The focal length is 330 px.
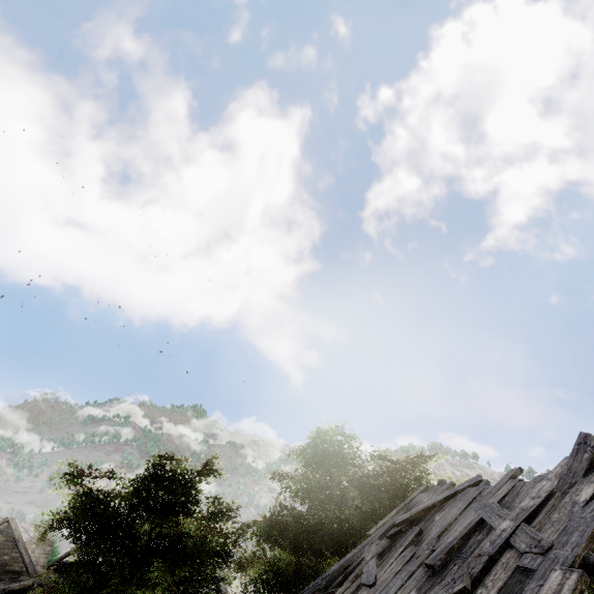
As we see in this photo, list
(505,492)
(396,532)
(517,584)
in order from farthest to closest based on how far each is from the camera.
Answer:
(396,532) > (505,492) > (517,584)

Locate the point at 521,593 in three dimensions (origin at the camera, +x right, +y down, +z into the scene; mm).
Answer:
(2682, 3609, 3937)

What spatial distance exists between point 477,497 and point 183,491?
46.6 feet

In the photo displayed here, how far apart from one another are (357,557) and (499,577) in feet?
18.6

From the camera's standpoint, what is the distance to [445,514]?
7.47m

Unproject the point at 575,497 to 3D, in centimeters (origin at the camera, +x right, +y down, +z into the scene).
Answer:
(401, 295, 480)

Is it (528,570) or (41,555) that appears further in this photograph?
(41,555)

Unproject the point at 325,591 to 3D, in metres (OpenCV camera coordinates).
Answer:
(0.71, 7.69, 8.29)

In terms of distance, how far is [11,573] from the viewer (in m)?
20.1

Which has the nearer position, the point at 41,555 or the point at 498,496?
the point at 498,496

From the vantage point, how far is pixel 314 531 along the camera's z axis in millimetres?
15043

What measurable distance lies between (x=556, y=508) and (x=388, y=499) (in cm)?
1142

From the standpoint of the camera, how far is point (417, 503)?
9529 millimetres

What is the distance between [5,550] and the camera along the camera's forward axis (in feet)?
69.4

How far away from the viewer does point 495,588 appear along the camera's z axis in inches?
168

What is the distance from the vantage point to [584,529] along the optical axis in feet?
13.5

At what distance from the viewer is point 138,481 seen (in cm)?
1543

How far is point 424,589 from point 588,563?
2723 mm

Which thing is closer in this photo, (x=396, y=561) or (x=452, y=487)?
(x=396, y=561)

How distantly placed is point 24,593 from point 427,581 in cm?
2688

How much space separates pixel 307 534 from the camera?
15250 millimetres

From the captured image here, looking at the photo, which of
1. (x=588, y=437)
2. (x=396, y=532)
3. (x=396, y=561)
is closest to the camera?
(x=588, y=437)

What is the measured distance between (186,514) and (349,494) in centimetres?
973
